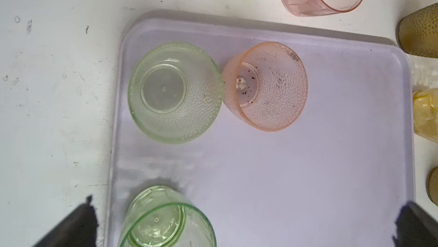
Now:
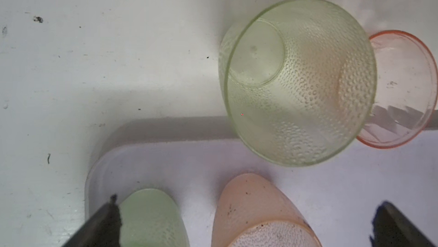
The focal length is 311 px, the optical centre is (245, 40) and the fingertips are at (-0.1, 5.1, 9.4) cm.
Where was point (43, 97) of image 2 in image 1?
out of view
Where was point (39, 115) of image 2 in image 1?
out of view
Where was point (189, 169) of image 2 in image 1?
[200, 49]
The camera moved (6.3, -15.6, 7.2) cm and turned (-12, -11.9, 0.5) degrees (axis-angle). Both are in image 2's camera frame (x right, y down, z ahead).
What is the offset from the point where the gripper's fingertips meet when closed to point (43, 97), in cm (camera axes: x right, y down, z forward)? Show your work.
Same point in image 1: out of view, so can't triangulate
Depth ≈ 23.3 cm
Right of the camera ≈ -15.2 cm
Down from the camera ≈ 4.0 cm
From the fingertips = (right, down, depth) − fingertips = (-15.2, 4.0, 23.3) − (-0.1, 5.1, 9.4) = (-15.1, -1.1, 13.9) cm
Between the fingers? no
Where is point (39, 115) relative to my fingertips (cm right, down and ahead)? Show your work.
Same point in image 1: out of view, so can't triangulate
Depth ≈ 23.4 cm
Right of the camera ≈ -15.5 cm
Down from the camera ≈ 5.3 cm
From the fingertips = (right, down, depth) − fingertips = (-15.5, 5.3, 23.4) − (-0.1, 5.1, 9.4) = (-15.4, 0.2, 14.0) cm
Between the fingers? no
